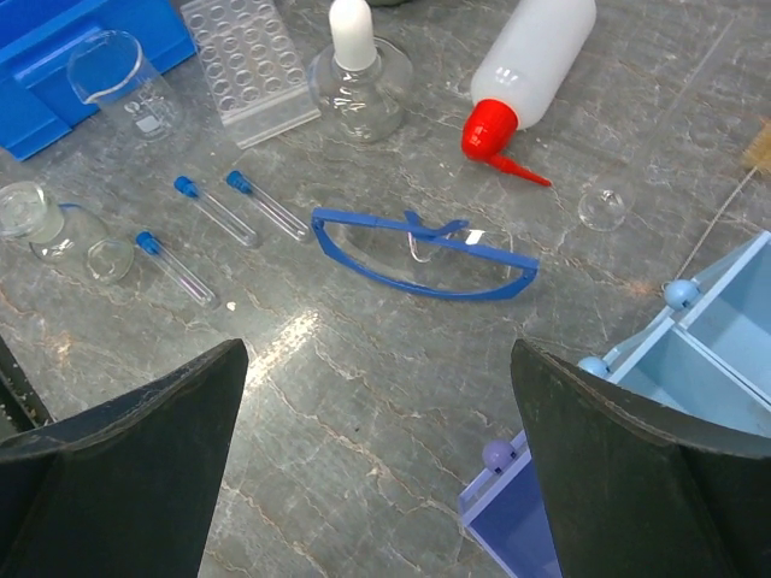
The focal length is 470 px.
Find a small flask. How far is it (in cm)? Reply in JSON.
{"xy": [68, 237], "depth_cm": 31.6}
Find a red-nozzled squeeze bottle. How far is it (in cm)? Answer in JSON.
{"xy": [518, 78], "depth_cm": 32.6}
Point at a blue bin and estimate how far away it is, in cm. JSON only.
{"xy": [41, 30], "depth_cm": 34.0}
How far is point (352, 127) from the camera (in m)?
0.37
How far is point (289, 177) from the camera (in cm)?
37.9
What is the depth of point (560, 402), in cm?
11.1
